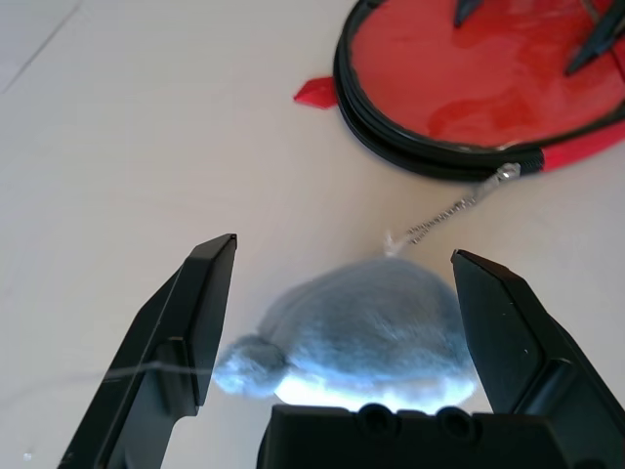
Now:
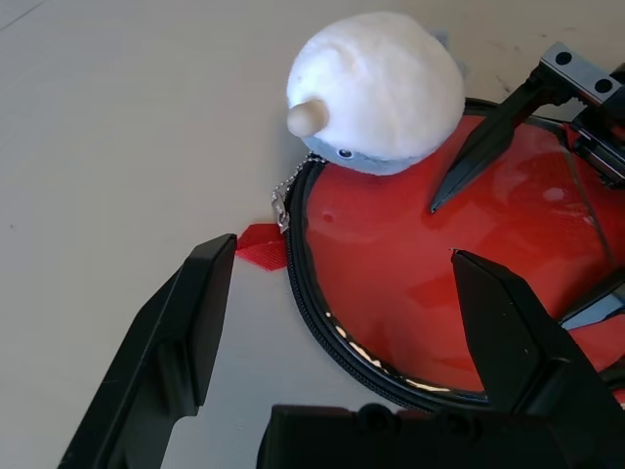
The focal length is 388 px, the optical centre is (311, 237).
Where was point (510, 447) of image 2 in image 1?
on the gripper
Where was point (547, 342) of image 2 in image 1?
on the gripper
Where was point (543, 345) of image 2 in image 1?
on the gripper
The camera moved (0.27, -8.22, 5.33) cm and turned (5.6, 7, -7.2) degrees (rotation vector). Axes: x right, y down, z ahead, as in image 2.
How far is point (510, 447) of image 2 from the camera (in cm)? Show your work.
Same point in image 1: it moves with the camera, so can't triangulate
Depth: about 5.8 cm
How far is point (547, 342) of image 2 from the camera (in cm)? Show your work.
Same point in image 1: it moves with the camera, so can't triangulate
Depth: about 8.1 cm
